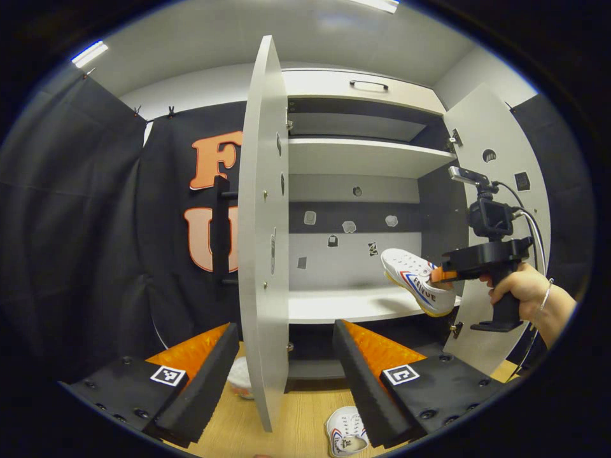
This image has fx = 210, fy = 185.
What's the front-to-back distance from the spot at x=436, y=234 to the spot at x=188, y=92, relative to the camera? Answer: 376mm
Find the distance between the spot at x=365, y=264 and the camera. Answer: 669mm
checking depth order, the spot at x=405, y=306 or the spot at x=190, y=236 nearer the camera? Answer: the spot at x=405, y=306
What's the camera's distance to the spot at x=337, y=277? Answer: 670mm
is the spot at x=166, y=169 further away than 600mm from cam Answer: yes
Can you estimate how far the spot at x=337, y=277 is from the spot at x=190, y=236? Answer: 657mm
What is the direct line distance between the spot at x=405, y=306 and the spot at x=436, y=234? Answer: 320mm
